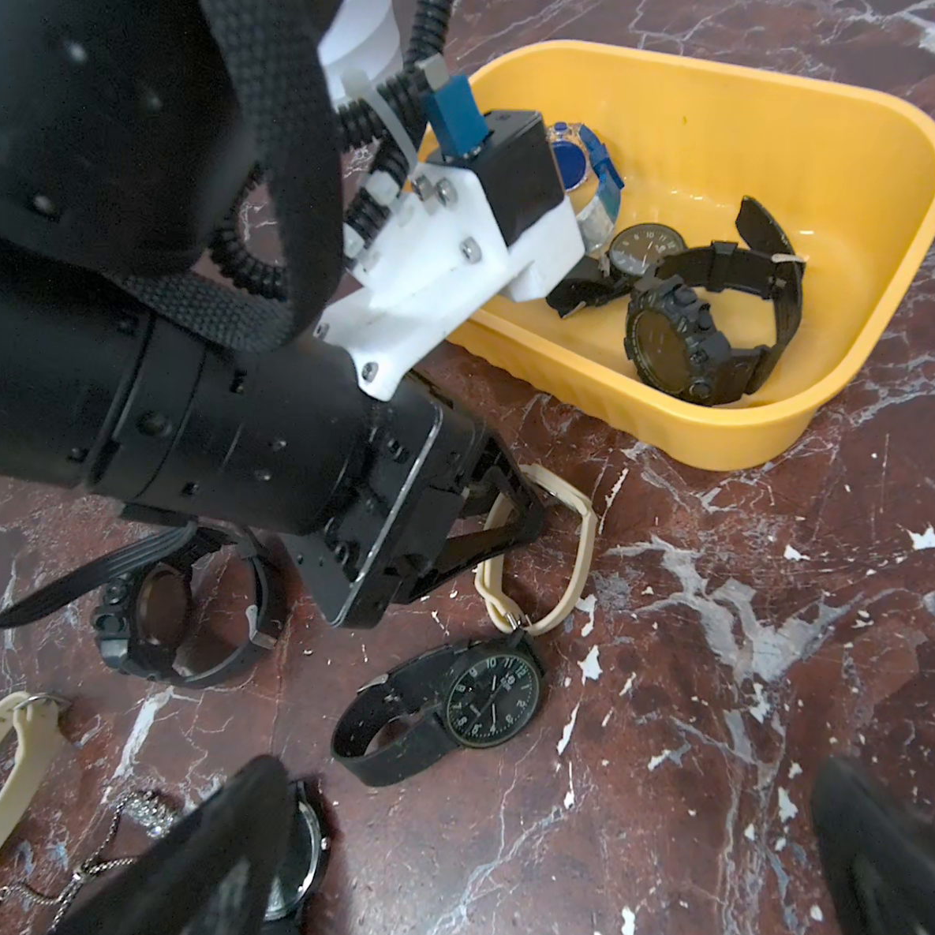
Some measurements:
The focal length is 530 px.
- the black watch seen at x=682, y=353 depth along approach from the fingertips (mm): 159
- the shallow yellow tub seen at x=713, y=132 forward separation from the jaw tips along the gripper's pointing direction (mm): 255
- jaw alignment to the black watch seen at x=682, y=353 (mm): right by 55; up by 32
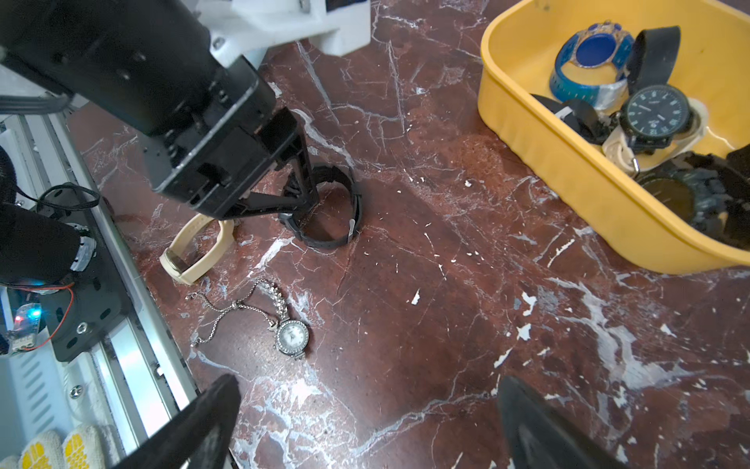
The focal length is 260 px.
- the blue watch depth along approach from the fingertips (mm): 240
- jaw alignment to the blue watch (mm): right by 221; up by 127
